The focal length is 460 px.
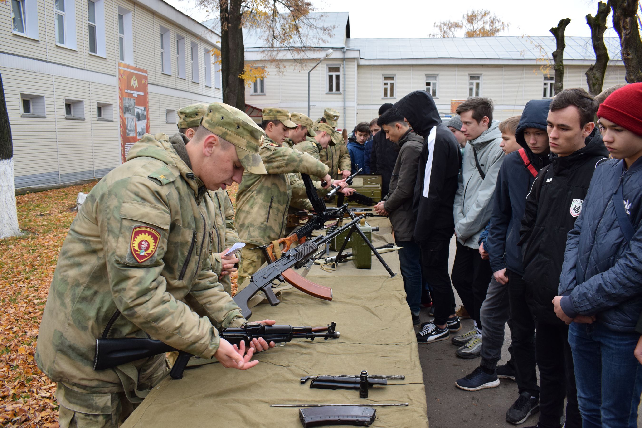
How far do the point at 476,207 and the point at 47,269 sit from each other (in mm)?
5923

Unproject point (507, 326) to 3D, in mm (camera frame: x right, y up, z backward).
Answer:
(2049, -1234, -5020)

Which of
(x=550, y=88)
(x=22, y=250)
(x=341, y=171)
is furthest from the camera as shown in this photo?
(x=550, y=88)

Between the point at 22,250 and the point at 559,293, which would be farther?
the point at 22,250

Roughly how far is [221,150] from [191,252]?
47 cm

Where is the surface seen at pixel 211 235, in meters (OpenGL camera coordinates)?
(-0.55, -0.10, -2.27)

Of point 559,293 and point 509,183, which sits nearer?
point 559,293

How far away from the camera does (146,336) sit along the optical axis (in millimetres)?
2096

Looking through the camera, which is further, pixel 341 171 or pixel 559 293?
pixel 341 171

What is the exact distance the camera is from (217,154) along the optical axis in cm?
200

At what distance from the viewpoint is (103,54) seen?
16141 mm

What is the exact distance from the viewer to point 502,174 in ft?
10.7

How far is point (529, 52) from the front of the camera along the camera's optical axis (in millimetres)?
29391

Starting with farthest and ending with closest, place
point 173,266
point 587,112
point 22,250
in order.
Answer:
1. point 22,250
2. point 587,112
3. point 173,266

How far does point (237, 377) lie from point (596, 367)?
1747mm

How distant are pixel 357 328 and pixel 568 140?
1.59 meters

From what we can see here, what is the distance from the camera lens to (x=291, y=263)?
126 inches

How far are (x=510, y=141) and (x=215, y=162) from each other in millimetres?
2482

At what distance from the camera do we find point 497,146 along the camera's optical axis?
3910 millimetres

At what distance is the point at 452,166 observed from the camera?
4297 millimetres

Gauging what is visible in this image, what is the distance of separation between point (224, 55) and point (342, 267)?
37.4 feet

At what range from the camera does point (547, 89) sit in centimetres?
3008

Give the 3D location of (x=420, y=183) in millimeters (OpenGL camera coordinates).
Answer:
(958, 293, -4379)
